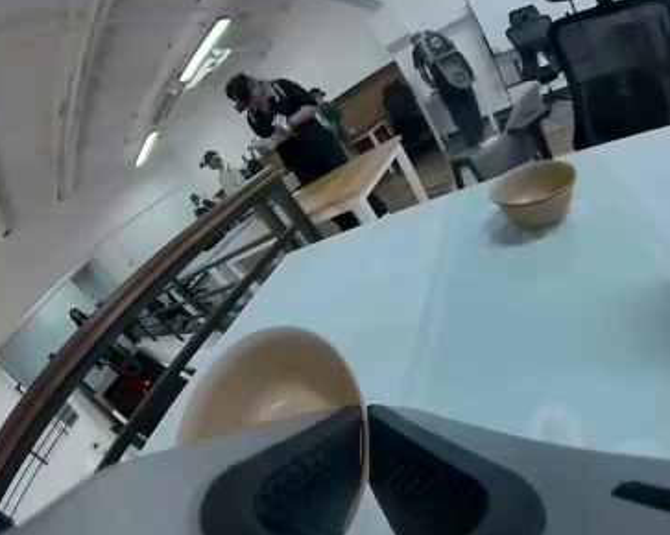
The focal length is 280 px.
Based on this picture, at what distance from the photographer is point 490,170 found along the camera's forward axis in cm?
99.9

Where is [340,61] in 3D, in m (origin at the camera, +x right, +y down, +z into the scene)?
(0.033, -3.086, 3.669)

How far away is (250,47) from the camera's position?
11.687 ft

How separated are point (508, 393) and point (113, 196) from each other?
6.636 meters

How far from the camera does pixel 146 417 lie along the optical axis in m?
0.590

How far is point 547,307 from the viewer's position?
0.228m

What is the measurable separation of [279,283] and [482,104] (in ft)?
13.339

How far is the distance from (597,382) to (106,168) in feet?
22.441

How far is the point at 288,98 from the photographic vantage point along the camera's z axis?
183.5 cm

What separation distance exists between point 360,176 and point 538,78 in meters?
2.861

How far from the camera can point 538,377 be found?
18.7 centimetres

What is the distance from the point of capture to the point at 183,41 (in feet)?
9.724

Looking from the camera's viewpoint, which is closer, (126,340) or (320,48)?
(320,48)

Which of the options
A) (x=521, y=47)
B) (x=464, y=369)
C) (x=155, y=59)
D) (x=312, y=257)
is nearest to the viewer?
(x=464, y=369)

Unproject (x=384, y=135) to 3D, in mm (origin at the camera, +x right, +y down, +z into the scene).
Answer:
(769, -2116, 4190)

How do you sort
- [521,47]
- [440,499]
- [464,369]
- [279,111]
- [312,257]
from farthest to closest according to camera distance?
[521,47], [279,111], [312,257], [464,369], [440,499]

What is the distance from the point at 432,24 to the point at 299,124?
273.1cm

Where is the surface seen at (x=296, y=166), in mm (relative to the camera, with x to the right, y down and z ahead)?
(-300, -765, 2070)

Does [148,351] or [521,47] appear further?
[148,351]

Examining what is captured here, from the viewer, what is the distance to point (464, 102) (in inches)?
108.50

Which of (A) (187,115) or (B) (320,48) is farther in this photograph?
(A) (187,115)

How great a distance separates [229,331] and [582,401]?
26.35 inches

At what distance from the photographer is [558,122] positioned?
2265 millimetres
